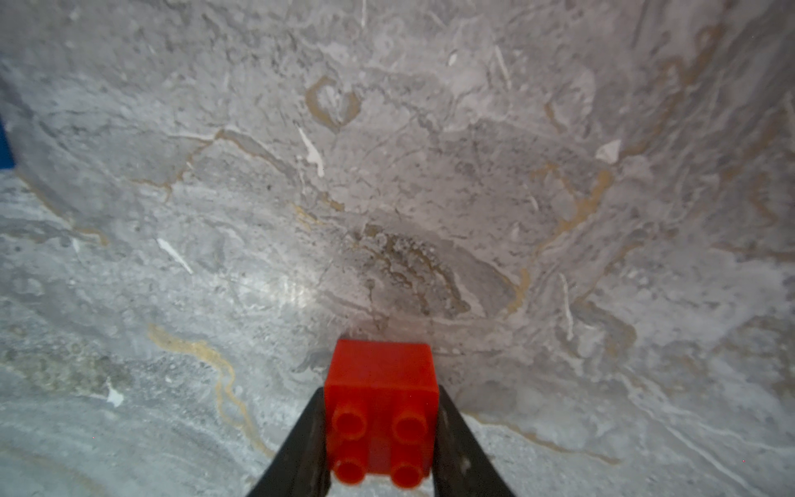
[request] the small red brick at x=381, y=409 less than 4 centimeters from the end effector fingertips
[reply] yes
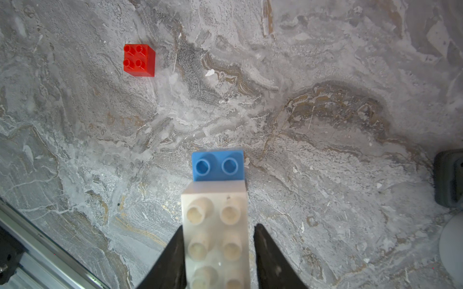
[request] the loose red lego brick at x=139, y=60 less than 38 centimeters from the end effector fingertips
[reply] yes
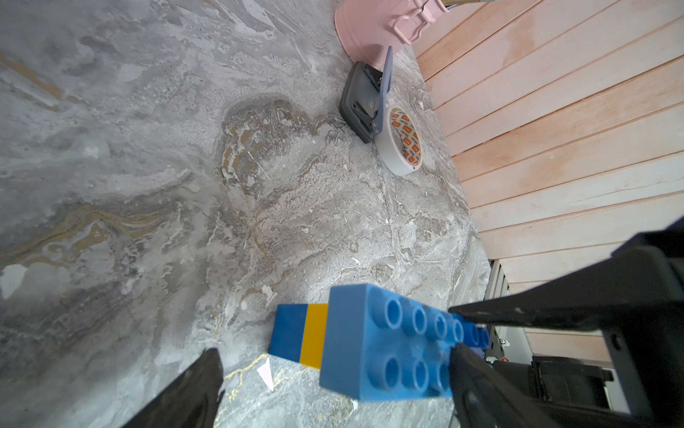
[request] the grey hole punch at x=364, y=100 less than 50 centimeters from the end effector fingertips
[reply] yes
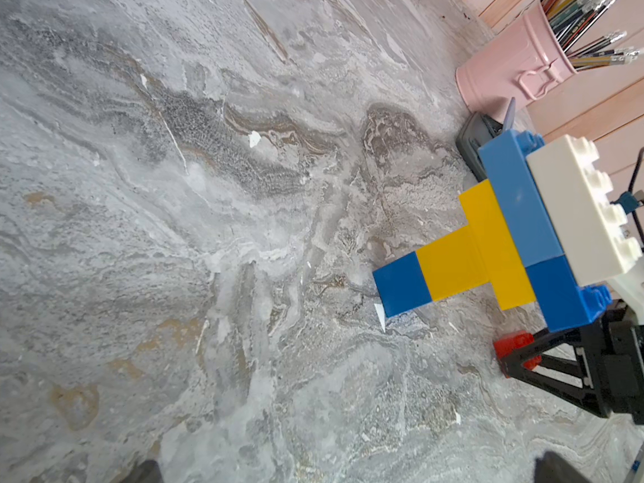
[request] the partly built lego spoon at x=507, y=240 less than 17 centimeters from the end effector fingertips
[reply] yes
